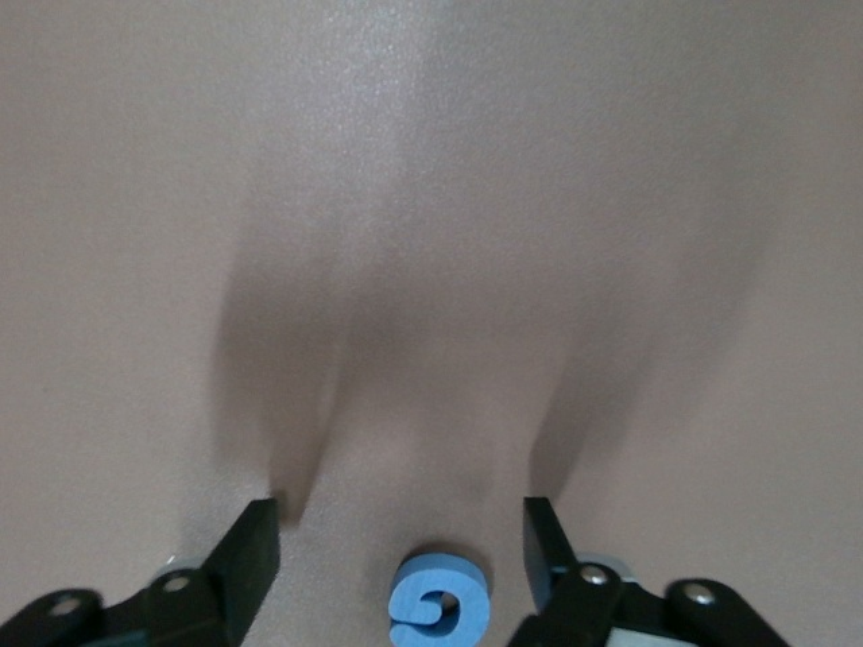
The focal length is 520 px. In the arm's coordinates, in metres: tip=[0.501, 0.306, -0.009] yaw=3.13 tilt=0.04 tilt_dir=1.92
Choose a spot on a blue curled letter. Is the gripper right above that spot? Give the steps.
Blue curled letter: at (429, 576)
Spot straight below the gripper: (400, 515)
Offset right in the picture: about 0.009 m
Offset up in the picture: about -0.015 m
Picture right, in the arm's axes = (cos(yaw), sin(yaw)) = (cos(3.13), sin(3.13)) = (-1.000, 0.012)
Picture up, in the arm's axes = (-sin(yaw), cos(yaw)) = (-0.012, -1.000)
Move = offset right * picture right + offset up * picture up = 0.009 * (-1.000, 0.012) + (-0.015) * (-0.012, -1.000) = (-0.009, 0.015) m
Goal = tip + move = (0.501, 0.306) + (-0.009, 0.015) = (0.492, 0.321) m
Length of the move = sqrt((-0.009)^2 + 0.015^2) = 0.017 m
Lined up (within 0.02 m)? 0.017 < 0.02, so yes
